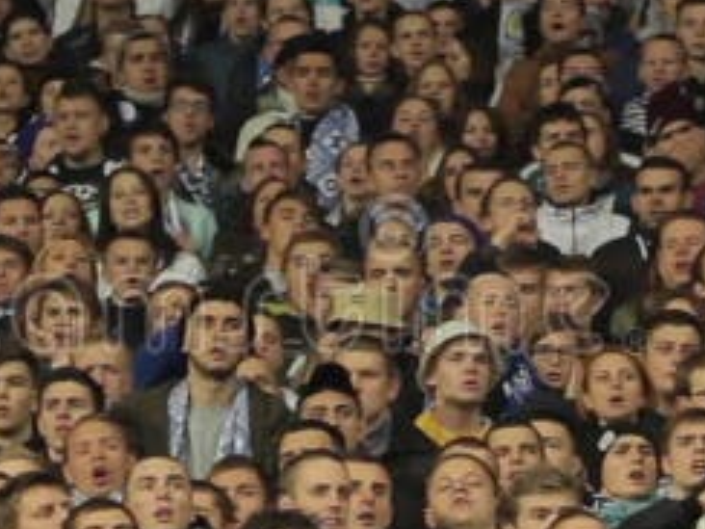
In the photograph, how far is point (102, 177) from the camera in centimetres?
3324

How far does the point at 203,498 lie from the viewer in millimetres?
25481

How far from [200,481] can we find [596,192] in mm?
6493

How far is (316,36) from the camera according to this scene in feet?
113

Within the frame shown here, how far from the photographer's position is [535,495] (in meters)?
24.1

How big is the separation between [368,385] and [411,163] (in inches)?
182

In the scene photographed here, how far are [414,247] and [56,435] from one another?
130 inches

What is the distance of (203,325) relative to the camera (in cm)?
2836

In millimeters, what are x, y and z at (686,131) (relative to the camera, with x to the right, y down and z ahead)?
(1192, -475, 32772)

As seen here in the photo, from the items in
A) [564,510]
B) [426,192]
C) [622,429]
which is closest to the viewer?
[564,510]

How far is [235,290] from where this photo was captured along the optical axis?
30451 millimetres

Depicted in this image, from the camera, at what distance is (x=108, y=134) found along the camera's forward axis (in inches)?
1341

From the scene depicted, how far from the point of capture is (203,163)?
33621 mm

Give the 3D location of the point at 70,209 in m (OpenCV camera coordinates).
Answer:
(-0.98, -0.19, 31.90)

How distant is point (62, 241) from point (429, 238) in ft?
4.18

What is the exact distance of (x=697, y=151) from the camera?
32.6m

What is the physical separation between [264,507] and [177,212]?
734 cm

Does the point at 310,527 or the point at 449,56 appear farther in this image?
the point at 449,56

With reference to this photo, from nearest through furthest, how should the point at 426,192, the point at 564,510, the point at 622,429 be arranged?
1. the point at 564,510
2. the point at 622,429
3. the point at 426,192

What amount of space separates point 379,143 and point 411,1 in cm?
483

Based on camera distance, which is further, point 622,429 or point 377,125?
point 377,125

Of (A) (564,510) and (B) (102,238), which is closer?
(A) (564,510)

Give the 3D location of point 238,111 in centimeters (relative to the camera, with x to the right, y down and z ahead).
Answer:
(-43, -58, 3490)
